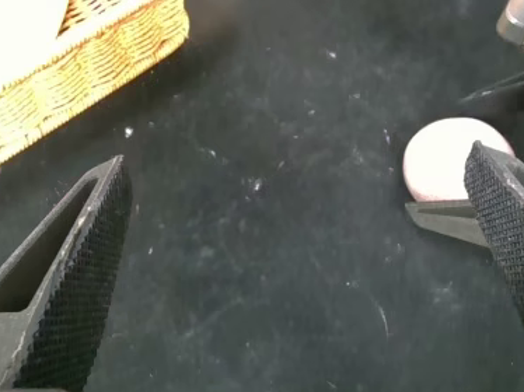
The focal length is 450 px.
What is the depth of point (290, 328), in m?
0.27
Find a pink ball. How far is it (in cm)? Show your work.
Pixel: (440, 146)
Edges: (411, 193), (486, 124)
Size in the image = sqrt((486 - 411)**2 + (193 - 124)**2) = 102 px
Actual size ~ 6.6 cm
Depth = focal length * actual size / size in the image = 450 * 6.6 / 102 = 29.1 cm
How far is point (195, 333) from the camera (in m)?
0.26
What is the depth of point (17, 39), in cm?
28.4
